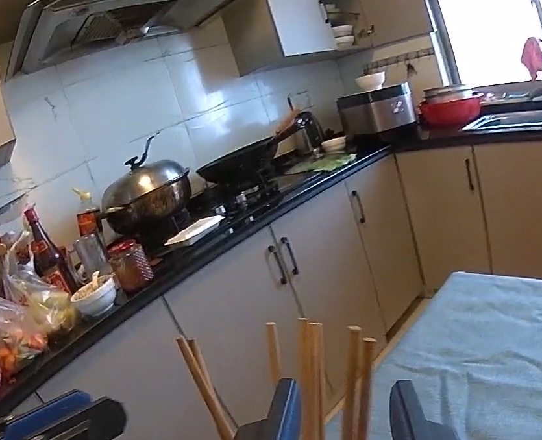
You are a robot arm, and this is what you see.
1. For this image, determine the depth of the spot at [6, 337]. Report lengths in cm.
71 centimeters
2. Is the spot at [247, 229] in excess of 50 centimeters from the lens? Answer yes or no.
yes
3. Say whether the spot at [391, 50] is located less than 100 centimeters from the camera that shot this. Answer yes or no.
no
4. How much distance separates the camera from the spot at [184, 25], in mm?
1513 millimeters
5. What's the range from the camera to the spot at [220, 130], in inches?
67 inches
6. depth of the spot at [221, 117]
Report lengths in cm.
170 centimeters
